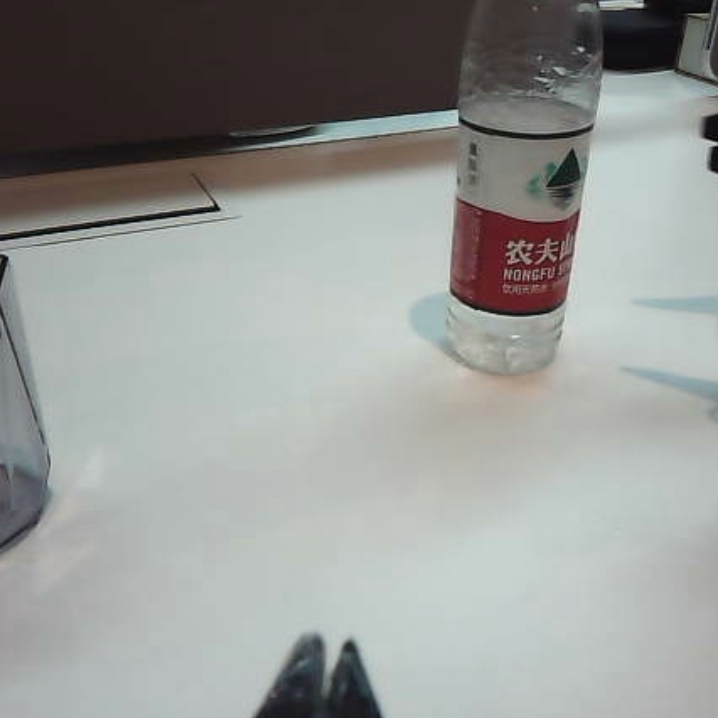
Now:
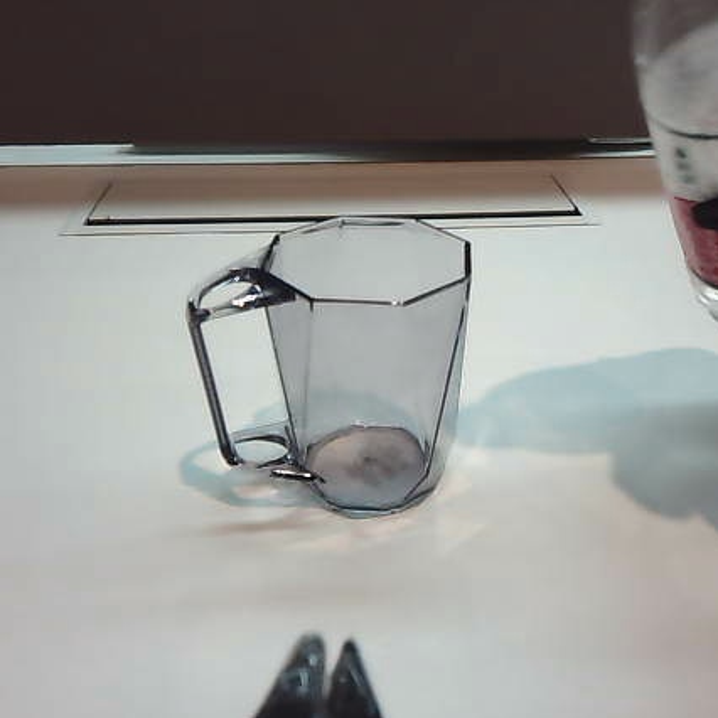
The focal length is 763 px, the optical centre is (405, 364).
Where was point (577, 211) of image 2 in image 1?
[216, 207]
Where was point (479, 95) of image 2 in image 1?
[100, 97]
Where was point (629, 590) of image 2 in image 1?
[239, 576]
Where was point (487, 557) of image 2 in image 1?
[93, 580]
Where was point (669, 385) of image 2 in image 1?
[296, 366]
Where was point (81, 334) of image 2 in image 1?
out of view
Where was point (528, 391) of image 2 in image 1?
[153, 398]
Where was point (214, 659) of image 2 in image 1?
out of view
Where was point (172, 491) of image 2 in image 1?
out of view
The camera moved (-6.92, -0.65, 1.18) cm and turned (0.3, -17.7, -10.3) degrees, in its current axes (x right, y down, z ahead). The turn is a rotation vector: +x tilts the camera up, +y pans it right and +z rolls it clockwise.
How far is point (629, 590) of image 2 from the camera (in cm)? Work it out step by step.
Match in image 1: (239, 576)
Lens distortion: small
Without the rotation = (239, 576) rotated by (-0.3, 17.7, 10.3) degrees = (441, 563)
Shift in x = 441 - 629 = -188 px
Pixels from centre = 441 - 405 = 36 px
Depth = (focal length * move right - pixels from centre * move ahead) / shift = (763 * (-6.92) - 36 * 1.18) / (-188) = (-5279.96 - 42.48) / (-188) = -5322.44 / (-188) = 28.3 cm
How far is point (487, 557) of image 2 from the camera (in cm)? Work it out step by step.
Match in image 1: (93, 580)
Lens distortion: small
Without the rotation = (93, 580) rotated by (-0.3, 17.7, 10.3) degrees = (313, 533)
Shift in x = 313 - 487 = -174 px
Pixels from centre = 313 - 405 = -92 px
Depth = (focal length * move right - pixels from centre * move ahead) / shift = (763 * (-6.92) - (-92) * 1.18) / (-174) = (-5279.96 - (-108.56)) / (-174) = -5171.4 / (-174) = 29.7 cm
